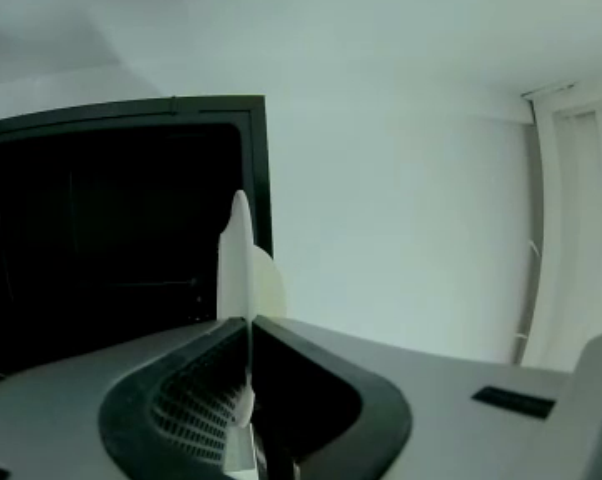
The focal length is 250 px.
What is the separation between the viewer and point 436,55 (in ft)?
2.298

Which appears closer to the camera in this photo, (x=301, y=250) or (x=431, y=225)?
(x=301, y=250)

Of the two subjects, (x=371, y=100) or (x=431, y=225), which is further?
(x=431, y=225)

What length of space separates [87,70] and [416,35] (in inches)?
39.03

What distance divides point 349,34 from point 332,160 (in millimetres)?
390

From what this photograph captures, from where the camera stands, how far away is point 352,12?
0.470 meters

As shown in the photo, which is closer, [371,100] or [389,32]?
[389,32]

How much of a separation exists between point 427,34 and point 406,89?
27.6 cm

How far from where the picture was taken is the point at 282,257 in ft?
2.657

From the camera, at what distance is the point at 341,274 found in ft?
2.925

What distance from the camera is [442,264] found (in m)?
1.060

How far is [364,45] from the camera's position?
628mm

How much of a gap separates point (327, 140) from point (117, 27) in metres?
0.691

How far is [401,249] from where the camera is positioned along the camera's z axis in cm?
96.4

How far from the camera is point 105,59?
1.464ft

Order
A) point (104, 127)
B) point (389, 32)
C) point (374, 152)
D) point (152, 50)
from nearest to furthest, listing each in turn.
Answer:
point (104, 127)
point (152, 50)
point (389, 32)
point (374, 152)

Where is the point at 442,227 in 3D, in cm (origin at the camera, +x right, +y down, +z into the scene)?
(58.9, -3.7, 102.7)

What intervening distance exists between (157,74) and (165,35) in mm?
131

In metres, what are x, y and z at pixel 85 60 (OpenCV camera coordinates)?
(-0.583, -0.488, 0.419)

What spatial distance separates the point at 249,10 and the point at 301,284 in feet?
2.608

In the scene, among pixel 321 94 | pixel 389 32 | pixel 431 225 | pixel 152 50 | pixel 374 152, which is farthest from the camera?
pixel 431 225

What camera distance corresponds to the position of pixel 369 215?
0.892 metres

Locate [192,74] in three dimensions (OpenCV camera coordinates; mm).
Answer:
(-298, -478, 576)
